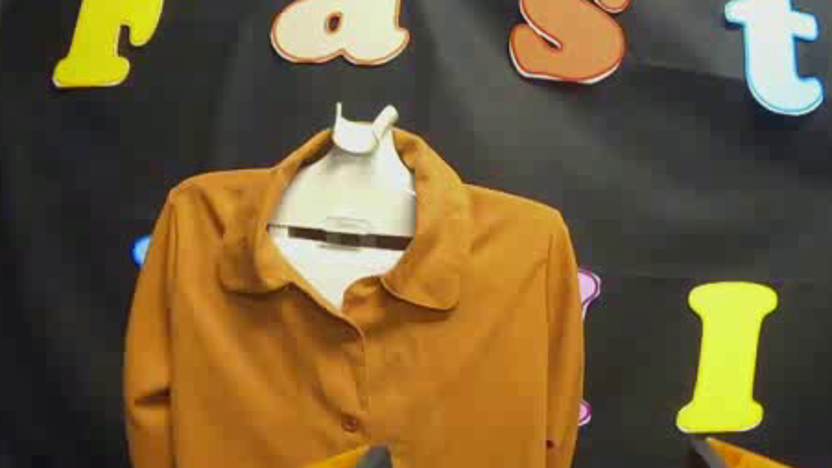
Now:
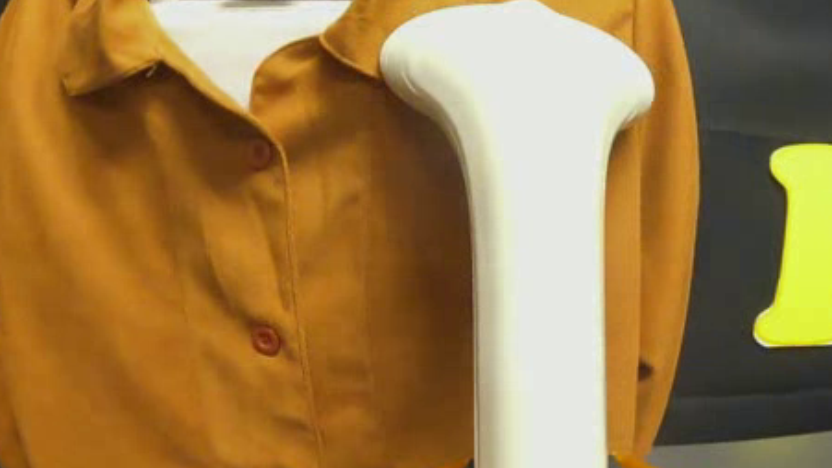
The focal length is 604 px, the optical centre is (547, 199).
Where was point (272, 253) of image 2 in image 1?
[355, 382]
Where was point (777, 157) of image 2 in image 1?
[695, 294]
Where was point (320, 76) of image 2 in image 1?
[380, 296]
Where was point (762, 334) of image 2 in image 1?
[683, 423]
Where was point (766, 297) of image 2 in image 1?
[686, 396]
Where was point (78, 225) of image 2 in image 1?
[236, 362]
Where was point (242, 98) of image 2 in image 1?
[338, 306]
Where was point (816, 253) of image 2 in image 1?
[727, 363]
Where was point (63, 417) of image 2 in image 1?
out of view
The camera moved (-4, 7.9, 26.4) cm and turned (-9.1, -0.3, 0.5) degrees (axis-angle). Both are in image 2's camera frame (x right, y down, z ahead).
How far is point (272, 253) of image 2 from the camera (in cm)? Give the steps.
In image 1: (355, 382)
Lens distortion: too large to triangulate
Estimated depth ~ 25.5 cm
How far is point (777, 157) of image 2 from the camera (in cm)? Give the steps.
In image 1: (695, 294)
Lens distortion: too large to triangulate
Estimated depth ~ 73.0 cm
